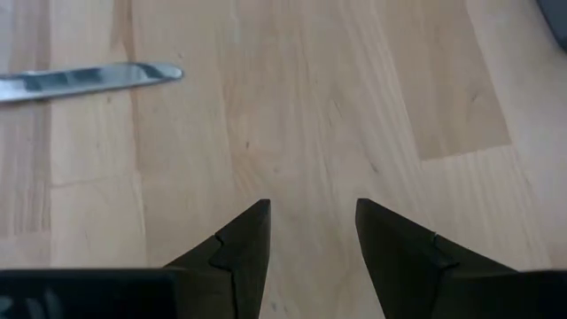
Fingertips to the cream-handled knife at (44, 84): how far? 15.9 centimetres
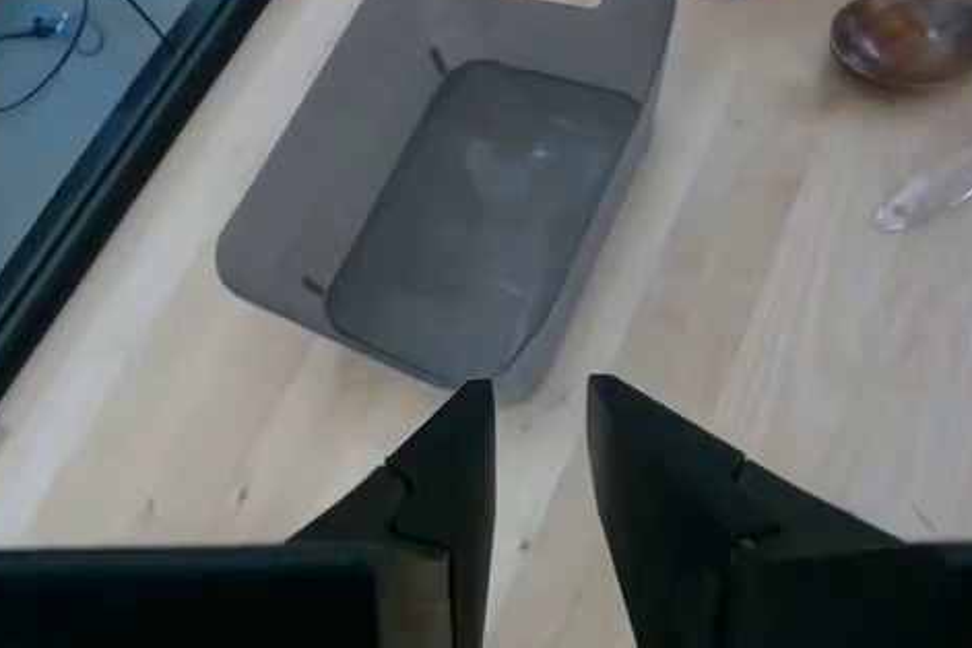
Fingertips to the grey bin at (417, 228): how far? 24.8 centimetres
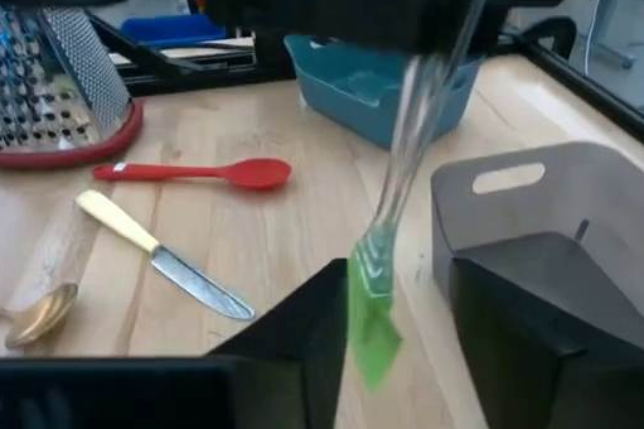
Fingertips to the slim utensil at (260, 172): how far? 29.8 centimetres
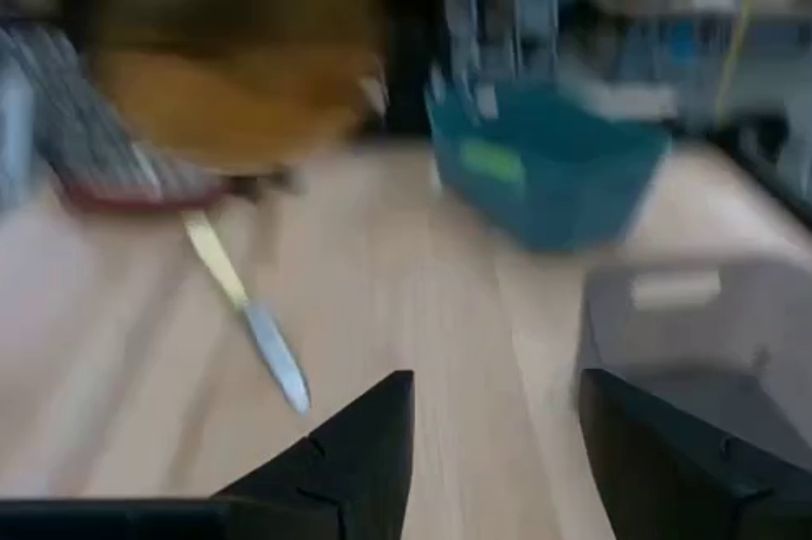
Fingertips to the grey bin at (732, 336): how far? 28.1 centimetres
